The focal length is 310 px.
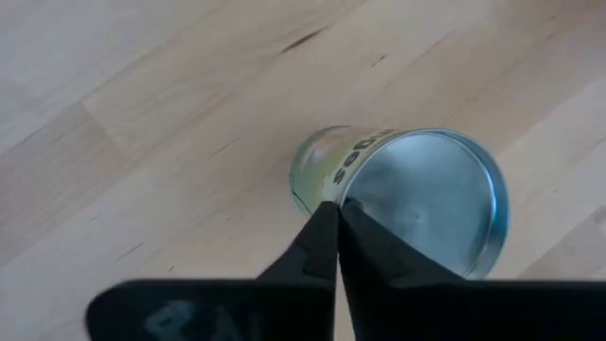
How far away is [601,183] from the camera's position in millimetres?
237

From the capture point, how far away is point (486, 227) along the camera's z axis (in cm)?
11.7

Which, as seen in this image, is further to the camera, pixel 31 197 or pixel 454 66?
pixel 454 66

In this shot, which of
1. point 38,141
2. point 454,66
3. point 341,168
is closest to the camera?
point 341,168

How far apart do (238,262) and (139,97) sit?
113mm

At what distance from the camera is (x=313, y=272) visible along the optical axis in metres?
0.061

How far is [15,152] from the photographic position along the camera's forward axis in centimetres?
16.1

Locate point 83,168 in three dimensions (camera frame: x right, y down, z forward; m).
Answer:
(-0.120, -0.001, 0.169)

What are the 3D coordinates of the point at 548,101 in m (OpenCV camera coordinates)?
(0.178, -0.049, 0.217)

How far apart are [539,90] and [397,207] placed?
179 mm

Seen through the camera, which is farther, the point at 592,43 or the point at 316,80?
the point at 592,43

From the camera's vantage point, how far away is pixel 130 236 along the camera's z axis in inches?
7.03

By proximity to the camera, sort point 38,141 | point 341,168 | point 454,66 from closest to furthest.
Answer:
point 341,168 < point 38,141 < point 454,66

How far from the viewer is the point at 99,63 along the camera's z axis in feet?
0.534

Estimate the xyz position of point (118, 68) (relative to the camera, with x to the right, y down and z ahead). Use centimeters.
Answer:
(-9.9, -5.5, 16.5)

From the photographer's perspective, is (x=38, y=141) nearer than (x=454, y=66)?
Yes

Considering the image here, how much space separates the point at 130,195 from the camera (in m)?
0.175

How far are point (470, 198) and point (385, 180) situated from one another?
33 millimetres

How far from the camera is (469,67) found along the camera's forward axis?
0.202 meters

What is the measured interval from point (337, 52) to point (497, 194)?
119mm

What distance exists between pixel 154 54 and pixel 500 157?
23.4 cm

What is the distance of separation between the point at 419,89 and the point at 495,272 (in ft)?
0.500

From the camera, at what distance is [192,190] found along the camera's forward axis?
0.181 metres
